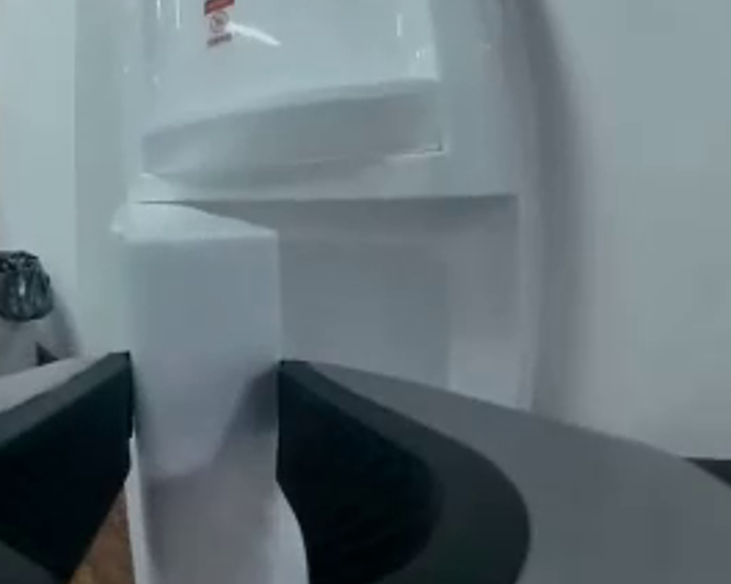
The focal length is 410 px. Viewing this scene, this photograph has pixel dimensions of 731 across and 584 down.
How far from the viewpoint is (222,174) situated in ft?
0.829

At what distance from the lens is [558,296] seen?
1.607 feet

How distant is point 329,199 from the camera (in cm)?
22.9

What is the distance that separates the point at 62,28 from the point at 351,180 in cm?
63.9

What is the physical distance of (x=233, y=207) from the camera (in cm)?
27.1

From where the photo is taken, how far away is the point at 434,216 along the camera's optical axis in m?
0.240

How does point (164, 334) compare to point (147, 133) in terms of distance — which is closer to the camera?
point (164, 334)

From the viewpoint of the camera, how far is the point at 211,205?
272 millimetres

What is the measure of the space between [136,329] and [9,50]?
1032 mm

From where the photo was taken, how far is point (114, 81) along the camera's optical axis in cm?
51.5

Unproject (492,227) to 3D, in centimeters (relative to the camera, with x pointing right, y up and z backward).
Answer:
(7.0, 3.3, -23.7)

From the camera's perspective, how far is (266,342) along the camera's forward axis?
0.112m

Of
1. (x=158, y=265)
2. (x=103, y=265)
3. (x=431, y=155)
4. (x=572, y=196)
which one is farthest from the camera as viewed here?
(x=103, y=265)

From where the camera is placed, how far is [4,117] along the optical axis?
2.123ft

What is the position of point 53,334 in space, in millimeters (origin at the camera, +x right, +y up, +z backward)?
(-494, -101, -572)

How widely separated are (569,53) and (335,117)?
357 millimetres

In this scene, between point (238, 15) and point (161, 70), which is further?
point (161, 70)

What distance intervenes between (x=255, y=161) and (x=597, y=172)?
0.377m

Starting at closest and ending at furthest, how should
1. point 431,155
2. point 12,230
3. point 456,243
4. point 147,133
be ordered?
point 431,155 → point 456,243 → point 147,133 → point 12,230

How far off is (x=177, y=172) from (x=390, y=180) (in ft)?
0.528

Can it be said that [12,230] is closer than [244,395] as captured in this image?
No

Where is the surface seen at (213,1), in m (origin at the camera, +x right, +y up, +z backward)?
(-0.107, 0.228, -0.259)

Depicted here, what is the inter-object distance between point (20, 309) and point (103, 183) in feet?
0.767
